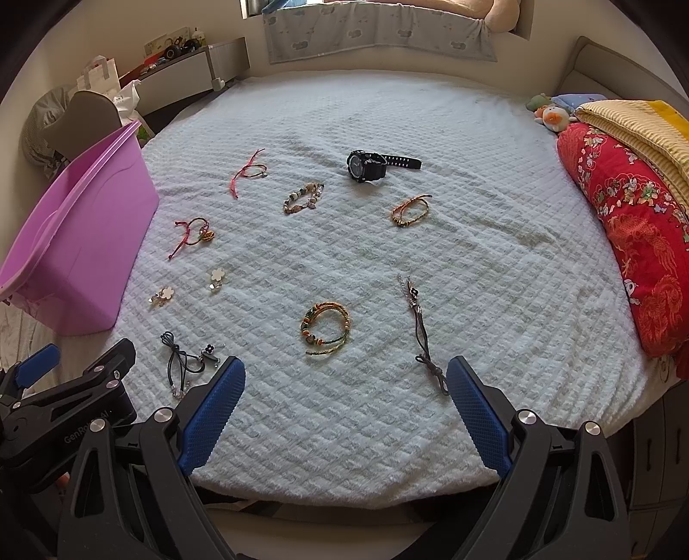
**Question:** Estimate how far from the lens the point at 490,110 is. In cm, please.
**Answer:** 68.7 centimeters

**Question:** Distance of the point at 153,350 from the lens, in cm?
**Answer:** 26.2 centimeters

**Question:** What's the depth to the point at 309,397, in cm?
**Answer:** 24.3 centimeters

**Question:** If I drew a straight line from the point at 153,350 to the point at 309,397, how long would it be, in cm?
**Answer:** 21.0 centimeters

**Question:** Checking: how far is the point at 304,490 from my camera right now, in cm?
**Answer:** 19.9 centimeters

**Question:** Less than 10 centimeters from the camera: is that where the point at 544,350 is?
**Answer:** no

